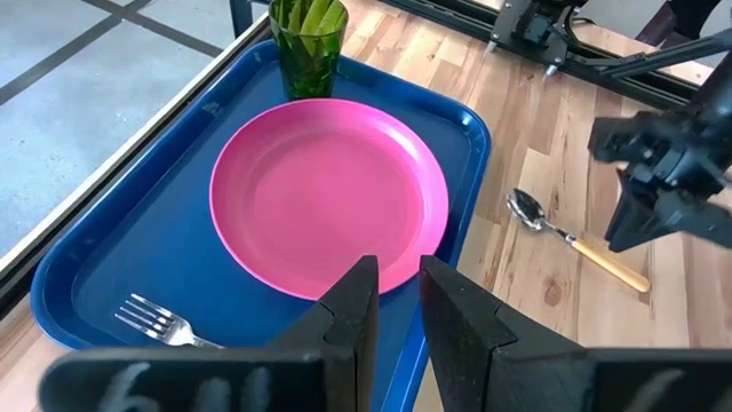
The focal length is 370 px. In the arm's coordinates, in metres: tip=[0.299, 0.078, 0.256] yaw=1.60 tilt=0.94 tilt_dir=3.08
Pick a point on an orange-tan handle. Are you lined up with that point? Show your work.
Orange-tan handle: at (609, 263)
Going straight down, the gripper lands at: (343, 393)
Offset right in the picture ~ 0.312 m
Offset up in the picture ~ 0.144 m
Picture right, in the arm's axes = (cos(yaw), sin(yaw)) = (cos(1.60), sin(1.60)) = (-0.029, 1.000)
Picture up, in the arm's axes = (-sin(yaw), cos(yaw)) = (-1.000, -0.029)
Move = offset right * picture right + offset up * picture up = 0.312 * (-0.029, 1.000) + 0.144 * (-1.000, -0.029) = (-0.153, 0.308) m
Goal = tip + move = (0.299, 0.078) + (-0.153, 0.308) = (0.146, 0.386) m
Length of the move = sqrt((-0.153)**2 + 0.308**2) = 0.344 m
Lined up (within 0.02 m)? 0.344 >= 0.02, so no
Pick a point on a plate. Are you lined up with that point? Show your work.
Plate: at (328, 190)
Going straight down, the gripper lands at: (343, 393)
Offset right in the picture ~ -0.026 m
Offset up in the picture ~ 0.208 m
Picture right, in the arm's axes = (cos(yaw), sin(yaw)) = (cos(1.60), sin(1.60)) = (-0.029, 1.000)
Picture up, in the arm's axes = (-sin(yaw), cos(yaw)) = (-1.000, -0.029)
Move = offset right * picture right + offset up * picture up = -0.026 * (-0.029, 1.000) + 0.208 * (-1.000, -0.029) = (-0.207, -0.032) m
Goal = tip + move = (0.299, 0.078) + (-0.207, -0.032) = (0.092, 0.046) m
Length of the move = sqrt((-0.207)**2 + (-0.032)**2) = 0.209 m
Lined up (within 0.02 m)? 0.209 >= 0.02, so no
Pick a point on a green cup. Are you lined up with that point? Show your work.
Green cup: at (309, 22)
Going straight down, the gripper lands at: (343, 393)
Offset right in the picture ~ -0.064 m
Offset up in the picture ~ 0.395 m
Picture right, in the arm's axes = (cos(yaw), sin(yaw)) = (cos(1.60), sin(1.60)) = (-0.029, 1.000)
Picture up, in the arm's axes = (-sin(yaw), cos(yaw)) = (-1.000, -0.029)
Move = offset right * picture right + offset up * picture up = -0.064 * (-0.029, 1.000) + 0.395 * (-1.000, -0.029) = (-0.393, -0.075) m
Goal = tip + move = (0.299, 0.078) + (-0.393, -0.075) = (-0.094, 0.003) m
Length of the move = sqrt((-0.393)**2 + (-0.075)**2) = 0.400 m
Lined up (within 0.02 m)? 0.400 >= 0.02, so no
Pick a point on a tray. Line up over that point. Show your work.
Tray: at (141, 246)
Going straight down, the gripper lands at: (343, 393)
Offset right in the picture ~ -0.209 m
Offset up in the picture ~ 0.127 m
Picture right, in the arm's axes = (cos(yaw), sin(yaw)) = (cos(1.60), sin(1.60)) = (-0.029, 1.000)
Picture up, in the arm's axes = (-sin(yaw), cos(yaw)) = (-1.000, -0.029)
Move = offset right * picture right + offset up * picture up = -0.209 * (-0.029, 1.000) + 0.127 * (-1.000, -0.029) = (-0.121, -0.213) m
Goal = tip + move = (0.299, 0.078) + (-0.121, -0.213) = (0.178, -0.135) m
Length of the move = sqrt((-0.121)**2 + (-0.213)**2) = 0.245 m
Lined up already (within 0.02 m)? 0.245 >= 0.02, so no
